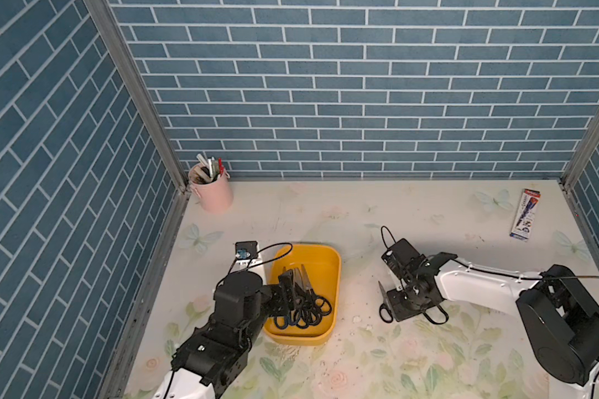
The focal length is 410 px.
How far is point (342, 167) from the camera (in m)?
1.248
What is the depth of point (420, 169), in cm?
125.0
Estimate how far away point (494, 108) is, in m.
1.082
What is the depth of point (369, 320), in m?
0.949
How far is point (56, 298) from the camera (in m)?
0.752
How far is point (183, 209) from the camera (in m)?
1.176
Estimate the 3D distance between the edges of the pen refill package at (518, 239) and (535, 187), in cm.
19.1
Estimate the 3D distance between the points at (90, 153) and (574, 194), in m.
1.301
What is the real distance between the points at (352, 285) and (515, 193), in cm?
57.7
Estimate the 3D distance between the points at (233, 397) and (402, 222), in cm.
60.1
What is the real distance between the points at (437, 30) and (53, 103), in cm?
78.3
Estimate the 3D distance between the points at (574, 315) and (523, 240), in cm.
57.2
